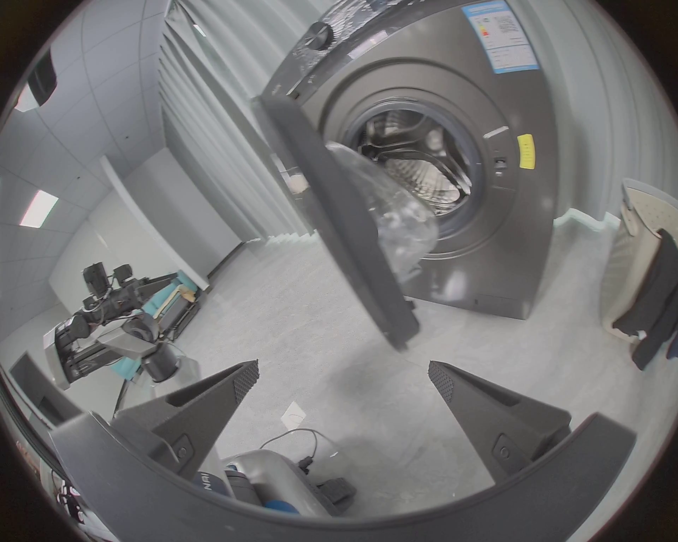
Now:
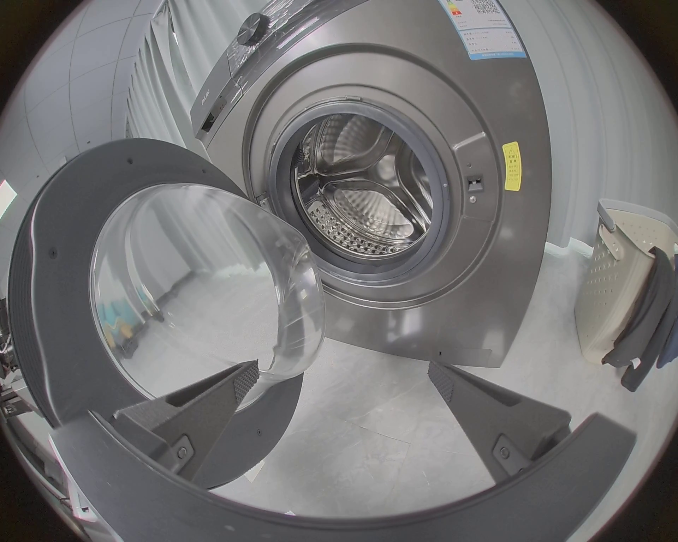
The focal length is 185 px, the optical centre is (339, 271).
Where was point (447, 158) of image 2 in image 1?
[480, 143]
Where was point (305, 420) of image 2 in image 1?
[360, 355]
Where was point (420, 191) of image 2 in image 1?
[464, 162]
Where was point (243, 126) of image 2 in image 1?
[317, 113]
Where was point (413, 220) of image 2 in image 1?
[458, 186]
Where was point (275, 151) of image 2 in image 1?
[347, 135]
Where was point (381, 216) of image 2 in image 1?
[429, 182]
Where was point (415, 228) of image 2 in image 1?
[461, 193]
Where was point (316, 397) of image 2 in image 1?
[369, 337]
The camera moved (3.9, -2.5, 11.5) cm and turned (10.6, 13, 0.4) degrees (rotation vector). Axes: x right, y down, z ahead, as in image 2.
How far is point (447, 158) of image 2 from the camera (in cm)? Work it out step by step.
Same point in image 1: (480, 143)
Lens distortion: too large to triangulate
Depth by eye ≈ 17.2 cm
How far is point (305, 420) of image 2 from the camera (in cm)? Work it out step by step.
Same point in image 1: (360, 355)
Lens distortion: too large to triangulate
Depth by eye ≈ 44.1 cm
